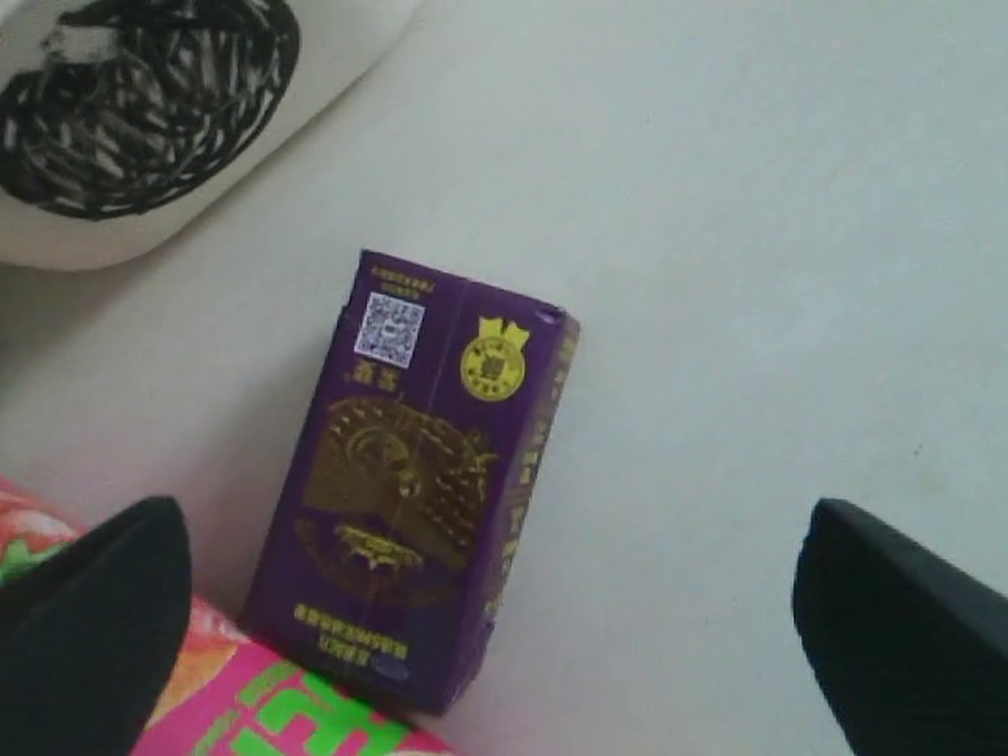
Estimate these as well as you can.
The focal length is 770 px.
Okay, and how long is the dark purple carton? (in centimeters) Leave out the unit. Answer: 8.5
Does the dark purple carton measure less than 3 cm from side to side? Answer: No.
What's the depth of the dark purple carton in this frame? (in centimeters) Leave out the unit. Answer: 15.9
